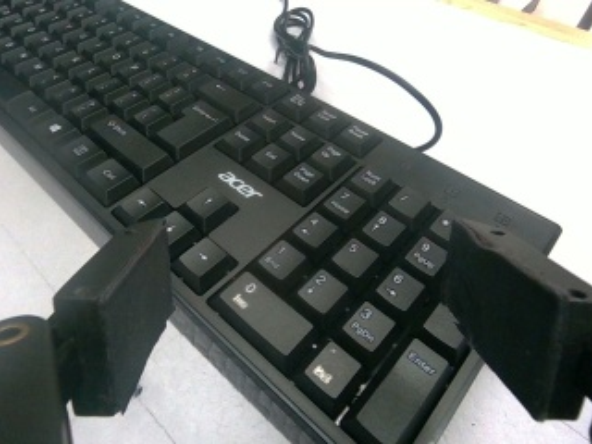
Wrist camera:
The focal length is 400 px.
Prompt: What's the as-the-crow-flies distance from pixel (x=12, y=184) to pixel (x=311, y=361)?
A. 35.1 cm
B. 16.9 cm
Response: B. 16.9 cm

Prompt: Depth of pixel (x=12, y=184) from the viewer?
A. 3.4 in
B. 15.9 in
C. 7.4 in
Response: C. 7.4 in

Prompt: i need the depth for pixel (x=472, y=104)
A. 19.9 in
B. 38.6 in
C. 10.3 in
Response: C. 10.3 in

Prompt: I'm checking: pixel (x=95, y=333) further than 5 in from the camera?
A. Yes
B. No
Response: B. No

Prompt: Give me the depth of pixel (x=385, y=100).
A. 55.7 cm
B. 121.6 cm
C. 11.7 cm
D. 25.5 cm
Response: D. 25.5 cm

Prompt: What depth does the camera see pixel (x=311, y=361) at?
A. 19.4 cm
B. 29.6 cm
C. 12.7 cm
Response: C. 12.7 cm

